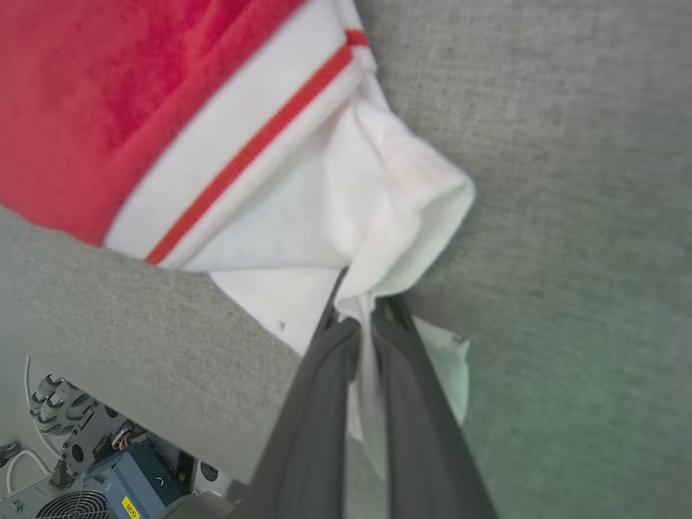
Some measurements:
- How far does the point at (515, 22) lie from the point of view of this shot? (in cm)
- 7 centimetres.
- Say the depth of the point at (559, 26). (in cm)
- 7 centimetres.
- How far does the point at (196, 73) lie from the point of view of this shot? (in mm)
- 96 millimetres.
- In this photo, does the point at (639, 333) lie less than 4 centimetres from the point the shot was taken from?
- No.
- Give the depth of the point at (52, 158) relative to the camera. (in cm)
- 13 centimetres.
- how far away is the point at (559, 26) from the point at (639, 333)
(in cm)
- 7 centimetres.
